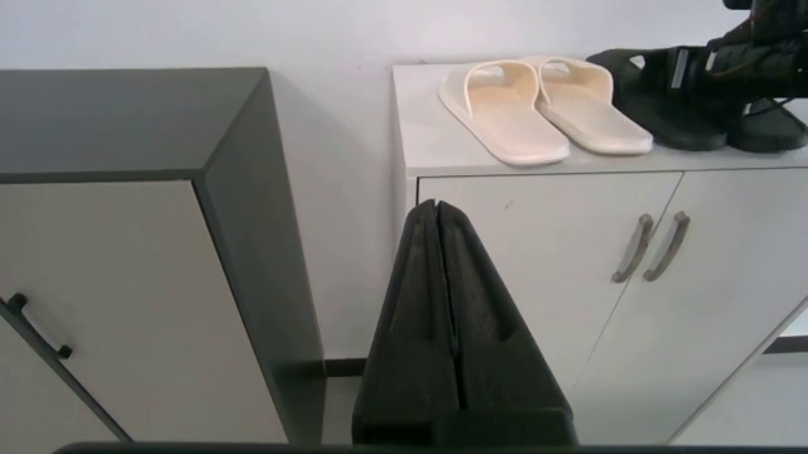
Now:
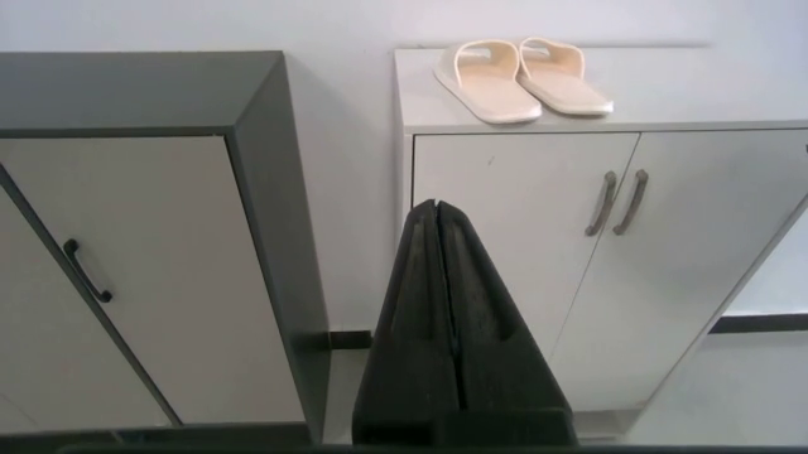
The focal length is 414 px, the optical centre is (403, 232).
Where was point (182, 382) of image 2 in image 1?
[160, 434]
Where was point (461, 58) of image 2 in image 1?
[471, 80]
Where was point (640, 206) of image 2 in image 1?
[677, 250]
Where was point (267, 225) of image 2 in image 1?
[249, 271]
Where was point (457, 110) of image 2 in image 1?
[469, 145]
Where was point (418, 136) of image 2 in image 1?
[423, 179]
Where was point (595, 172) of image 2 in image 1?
[628, 214]
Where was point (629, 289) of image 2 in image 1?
[657, 335]
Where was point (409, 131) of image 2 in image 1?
[413, 173]
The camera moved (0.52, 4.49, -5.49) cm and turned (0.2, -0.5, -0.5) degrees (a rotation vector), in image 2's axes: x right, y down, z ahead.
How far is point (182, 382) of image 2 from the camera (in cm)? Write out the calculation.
Same point in image 1: (160, 434)
Lens distortion: small
Corrected for the turn = (160, 434) rotated by (-0.2, 0.5, 0.5) degrees = (163, 433)
Shift in y = 433 - 382 = 51 px
Pixels from centre = 433 - 232 = 201 px
Depth = (focal length · move down - pixels from centre · move ahead) / shift = (414 · 4.49 - 201 · (-5.49)) / 51 = (1858.86 - (-1103.49)) / 51 = 2962.35 / 51 = 58.1 cm
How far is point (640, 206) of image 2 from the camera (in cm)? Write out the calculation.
Same point in image 1: (677, 250)
Lens distortion: small
Corrected for the turn = (677, 250) rotated by (-0.2, 0.5, 0.5) degrees = (682, 254)
Shift in y = 254 - 206 = 48 px
Pixels from centre = 254 - 232 = 22 px
Depth = (focal length · move down - pixels from centre · move ahead) / shift = (414 · 4.49 - 22 · (-5.49)) / 48 = (1858.86 - (-120.78)) / 48 = 1979.64 / 48 = 41.2 cm
